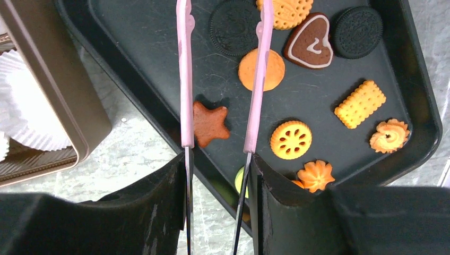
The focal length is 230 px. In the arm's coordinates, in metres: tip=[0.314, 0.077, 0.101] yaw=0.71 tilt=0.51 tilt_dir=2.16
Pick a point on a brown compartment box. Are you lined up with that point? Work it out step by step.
Brown compartment box: pixel (38, 34)
Where the gripper would land: (218, 116)
Gap right in the picture: about -0.125 m
Gap up in the picture: about 0.073 m
Picture right, in the arm's axes = (cos(yaw), sin(yaw)) = (cos(0.71), sin(0.71)) = (0.758, 0.652)
Picture up, in the arm's axes = (-sin(yaw), cos(yaw)) = (-0.652, 0.758)
Move = gap right * picture right + gap up * picture up = -0.125 * (0.758, 0.652) + 0.073 * (-0.652, 0.758) = (-0.142, -0.026) m
Target = tip + move = (0.314, 0.077) + (-0.142, -0.026) = (0.172, 0.051) m
Distance to move = sqrt((-0.142)^2 + (-0.026)^2) = 0.144 m
Lined up (within 0.02 m)? 0.144 >= 0.02, so no
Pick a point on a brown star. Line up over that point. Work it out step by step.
Brown star: pixel (210, 128)
Where the gripper would land: (218, 116)
Gap right in the picture: about -0.008 m
Gap up in the picture: about -0.013 m
Picture right, in the arm's axes = (cos(yaw), sin(yaw)) = (cos(0.71), sin(0.71)) = (0.758, 0.652)
Picture up, in the arm's axes = (-sin(yaw), cos(yaw)) = (-0.652, 0.758)
Move = gap right * picture right + gap up * picture up = -0.008 * (0.758, 0.652) + (-0.013) * (-0.652, 0.758) = (0.002, -0.015) m
Target = tip + move = (0.314, 0.077) + (0.002, -0.015) = (0.316, 0.062) m
Distance to move = sqrt(0.002^2 + (-0.015)^2) = 0.015 m
Lined up before the move (within 0.02 m)? 0.015 < 0.02, so yes
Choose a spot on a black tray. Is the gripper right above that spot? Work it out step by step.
Black tray: pixel (124, 29)
Where the gripper would land: (218, 116)
Gap right in the picture: about -0.080 m
Gap up in the picture: about 0.078 m
Picture right, in the arm's axes = (cos(yaw), sin(yaw)) = (cos(0.71), sin(0.71)) = (0.758, 0.652)
Picture up, in the arm's axes = (-sin(yaw), cos(yaw)) = (-0.652, 0.758)
Move = gap right * picture right + gap up * picture up = -0.080 * (0.758, 0.652) + 0.078 * (-0.652, 0.758) = (-0.111, 0.007) m
Target = tip + move = (0.314, 0.077) + (-0.111, 0.007) = (0.203, 0.084) m
Distance to move = sqrt((-0.111)^2 + 0.007^2) = 0.111 m
Lined up (within 0.02 m)? 0.111 >= 0.02, so no
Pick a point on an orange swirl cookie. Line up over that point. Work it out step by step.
Orange swirl cookie: pixel (389, 138)
Where the gripper would land: (218, 116)
Gap right in the picture: about 0.196 m
Gap up in the picture: about -0.036 m
Picture right, in the arm's axes = (cos(yaw), sin(yaw)) = (cos(0.71), sin(0.71)) = (0.758, 0.652)
Picture up, in the arm's axes = (-sin(yaw), cos(yaw)) = (-0.652, 0.758)
Move = gap right * picture right + gap up * picture up = 0.196 * (0.758, 0.652) + (-0.036) * (-0.652, 0.758) = (0.172, 0.101) m
Target = tip + move = (0.314, 0.077) + (0.172, 0.101) = (0.486, 0.178) m
Distance to move = sqrt(0.172^2 + 0.101^2) = 0.199 m
Lined up before the move (within 0.02 m)? 0.199 >= 0.02, so no
